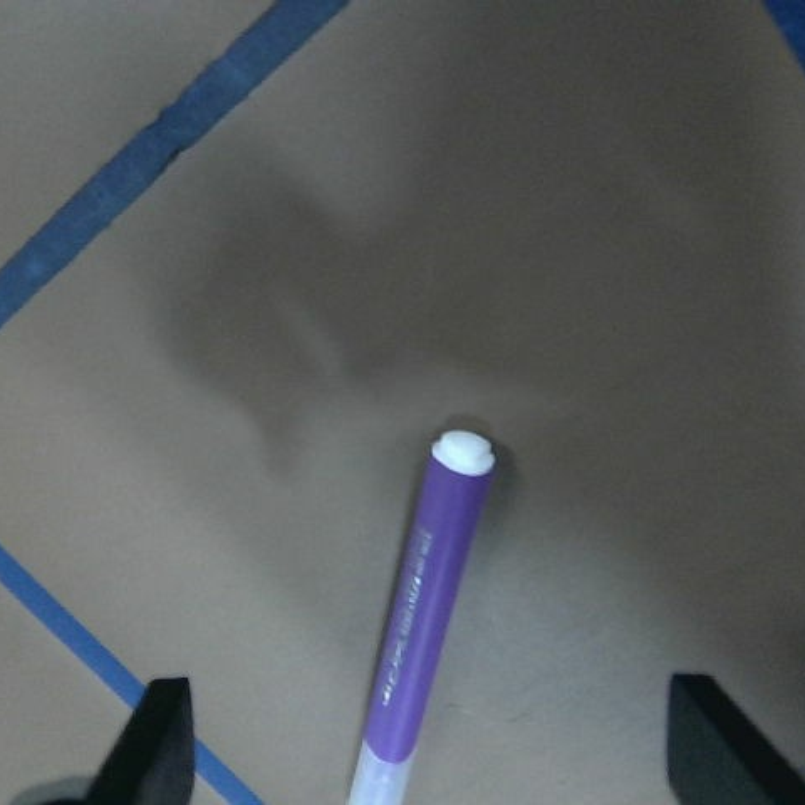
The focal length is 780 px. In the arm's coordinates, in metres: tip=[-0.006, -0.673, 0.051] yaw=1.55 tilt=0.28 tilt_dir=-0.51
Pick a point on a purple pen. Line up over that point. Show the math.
Purple pen: at (457, 482)
Where the gripper would land: (443, 572)
Offset right in the picture ≈ 0.003 m
Offset up in the picture ≈ 0.027 m
Picture right, in the arm's axes = (cos(yaw), sin(yaw)) = (cos(1.55), sin(1.55)) = (0.021, 1.000)
Picture up, in the arm's axes = (-sin(yaw), cos(yaw)) = (-1.000, 0.021)
Move = offset right · picture right + offset up · picture up = 0.003 · (0.021, 1.000) + 0.027 · (-1.000, 0.021) = (-0.027, 0.004) m
Goal = tip + move = (-0.006, -0.673) + (-0.027, 0.004) = (-0.033, -0.669) m
Distance to move = √((-0.027)² + 0.004²) = 0.027 m
Lined up before the move (within 0.02 m)? 0.027 ≥ 0.02, so no
